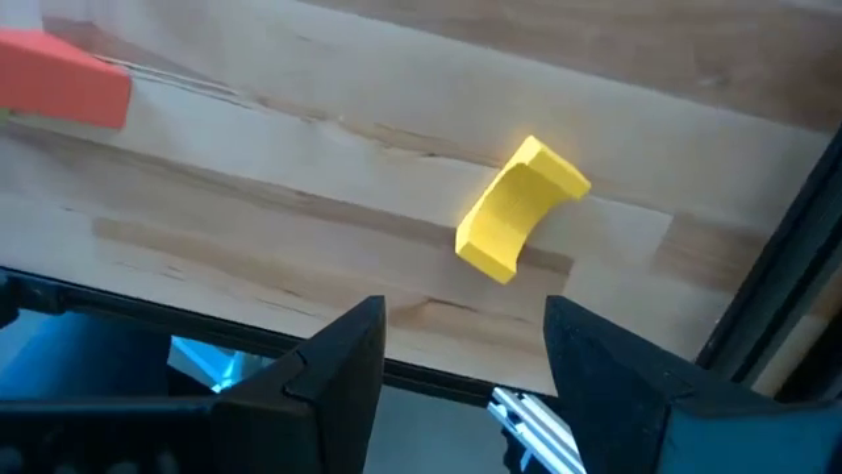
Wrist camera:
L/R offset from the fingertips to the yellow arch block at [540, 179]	Right 4 centimetres
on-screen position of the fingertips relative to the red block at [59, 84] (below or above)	Below
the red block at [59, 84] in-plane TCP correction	Left 18 centimetres and up 5 centimetres
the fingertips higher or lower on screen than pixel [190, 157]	Lower
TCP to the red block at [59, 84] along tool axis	11 centimetres
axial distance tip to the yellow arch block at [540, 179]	10 centimetres
